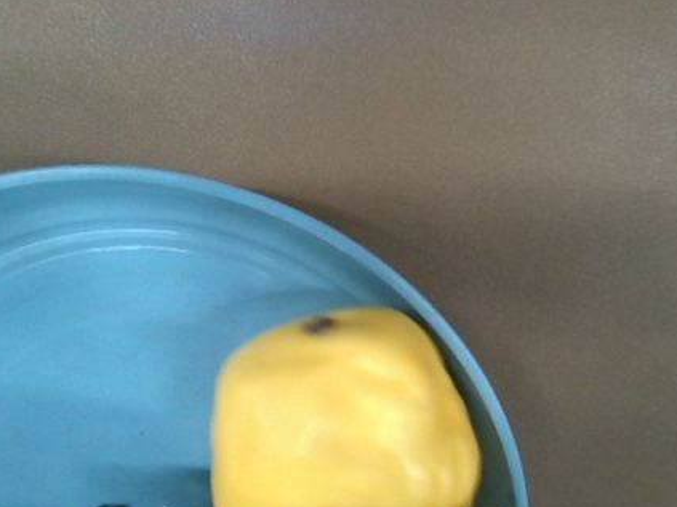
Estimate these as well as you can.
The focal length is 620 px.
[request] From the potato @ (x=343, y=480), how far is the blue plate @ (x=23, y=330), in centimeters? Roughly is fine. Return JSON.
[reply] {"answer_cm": 9}
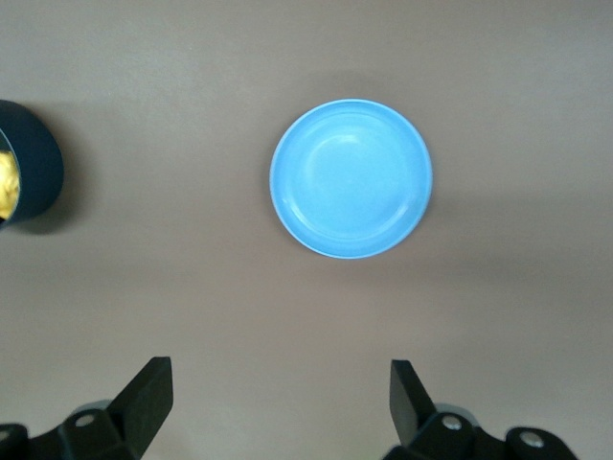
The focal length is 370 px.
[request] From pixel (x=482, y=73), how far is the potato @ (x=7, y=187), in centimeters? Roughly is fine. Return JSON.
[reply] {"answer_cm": 61}
